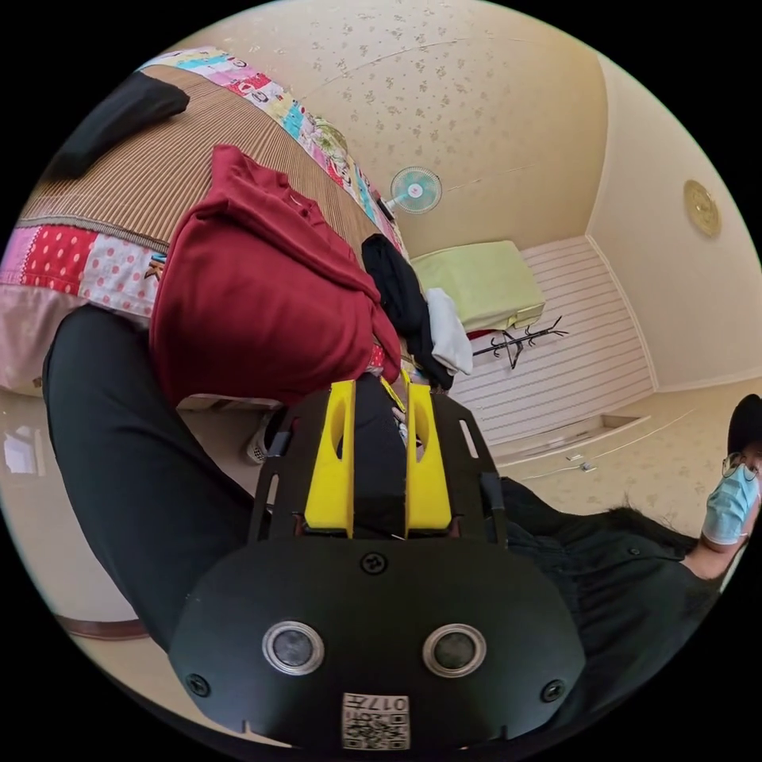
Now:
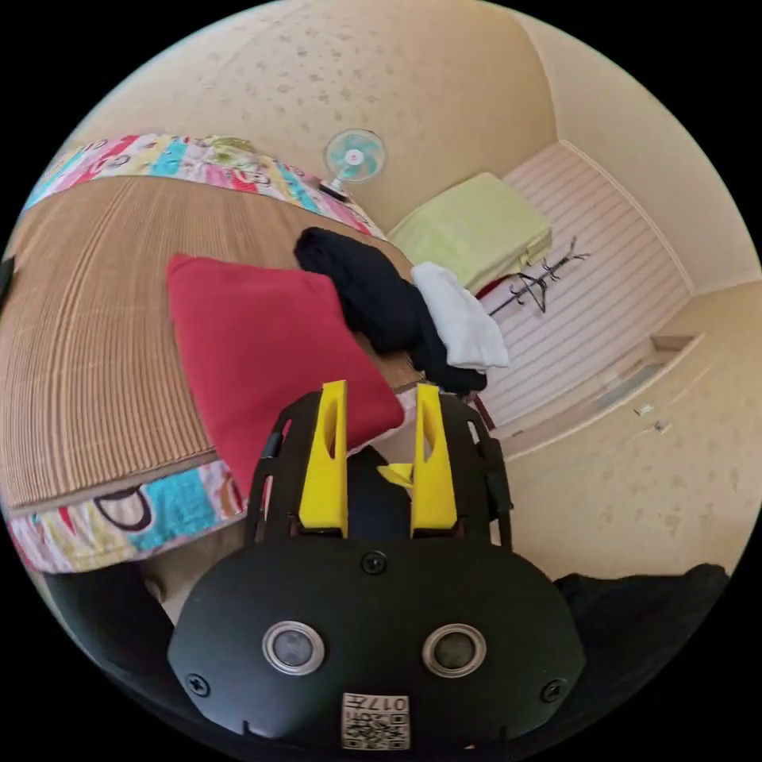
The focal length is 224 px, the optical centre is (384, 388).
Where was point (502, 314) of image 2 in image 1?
[478, 360]
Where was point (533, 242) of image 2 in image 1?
[524, 309]
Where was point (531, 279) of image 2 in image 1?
[511, 338]
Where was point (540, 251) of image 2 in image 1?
[528, 319]
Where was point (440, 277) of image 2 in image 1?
[444, 300]
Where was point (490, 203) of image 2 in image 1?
[502, 266]
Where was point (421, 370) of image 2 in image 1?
[412, 354]
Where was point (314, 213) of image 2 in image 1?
[372, 222]
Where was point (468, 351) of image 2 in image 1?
[447, 350]
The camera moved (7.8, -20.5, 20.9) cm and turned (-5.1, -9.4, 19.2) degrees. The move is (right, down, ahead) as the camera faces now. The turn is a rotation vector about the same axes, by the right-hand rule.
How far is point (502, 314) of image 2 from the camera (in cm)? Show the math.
Same point in image 1: (478, 360)
Lens distortion: too large to triangulate
Depth by eye: about 202.6 cm
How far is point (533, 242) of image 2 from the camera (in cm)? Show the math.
Same point in image 1: (524, 309)
Lens distortion: too large to triangulate
Depth by eye: about 145.5 cm
